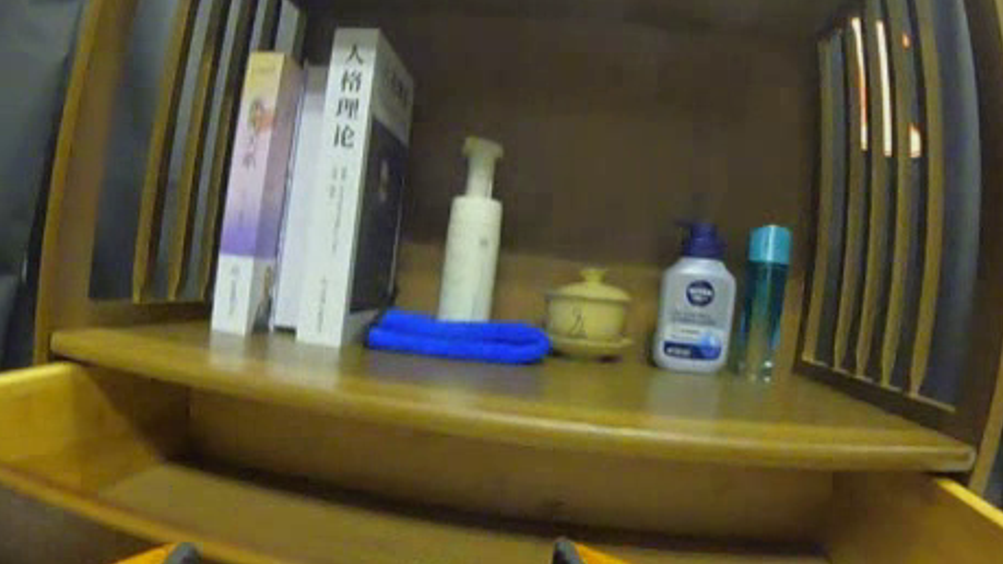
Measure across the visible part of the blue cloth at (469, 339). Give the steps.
Physical size ≈ 13.3 cm
Edges: (370, 329), (546, 347)
Size in the image = √((546 − 370)² + (347 − 329)²) = 177 px
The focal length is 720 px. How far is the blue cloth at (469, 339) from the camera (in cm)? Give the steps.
Depth = focal length × physical size ÷ size in the image = 720 × 13.3 ÷ 177 = 54.1 cm
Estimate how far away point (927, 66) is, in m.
0.36
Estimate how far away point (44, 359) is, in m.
0.40
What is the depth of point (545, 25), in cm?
67.9
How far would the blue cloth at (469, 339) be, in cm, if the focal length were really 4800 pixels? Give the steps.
Depth = focal length × physical size ÷ size in the image = 4800 × 13.3 ÷ 177 = 360.7 cm
